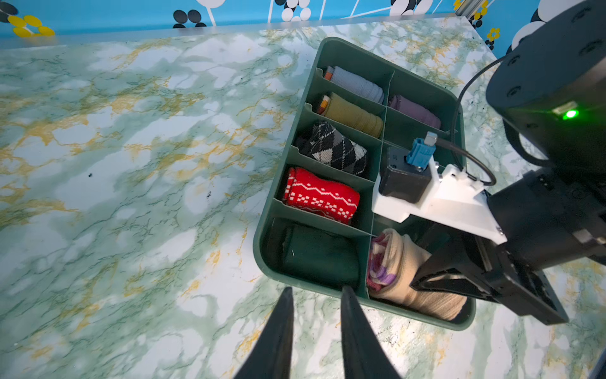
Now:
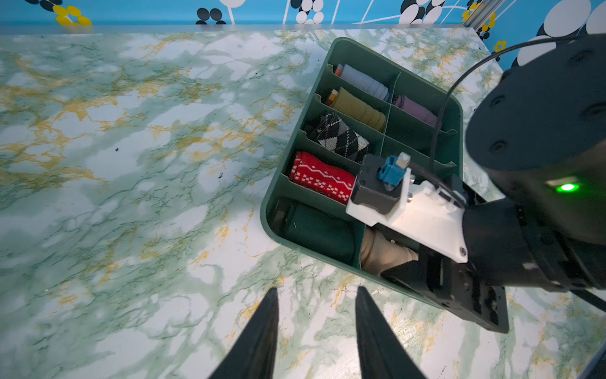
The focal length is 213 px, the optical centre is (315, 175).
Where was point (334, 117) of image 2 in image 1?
[327, 127]
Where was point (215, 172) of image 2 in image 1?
[202, 191]
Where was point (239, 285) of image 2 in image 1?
[235, 315]
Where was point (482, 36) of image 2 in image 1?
[475, 24]
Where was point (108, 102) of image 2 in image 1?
[78, 121]
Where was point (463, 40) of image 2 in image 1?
[456, 30]
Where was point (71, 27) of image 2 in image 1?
[31, 38]
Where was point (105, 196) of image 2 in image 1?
[80, 229]
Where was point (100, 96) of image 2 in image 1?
[68, 116]
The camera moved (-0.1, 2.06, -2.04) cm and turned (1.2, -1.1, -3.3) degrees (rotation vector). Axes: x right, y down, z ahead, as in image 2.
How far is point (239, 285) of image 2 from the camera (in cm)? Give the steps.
Same point in image 1: (235, 315)
Lens distortion: small, but non-square pixels can throw off triangulation
Depth ≈ 25.3 cm
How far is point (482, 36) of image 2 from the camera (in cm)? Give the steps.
Same point in image 1: (475, 24)
Lens distortion: small, but non-square pixels can throw off triangulation
Depth ≈ 67.2 cm
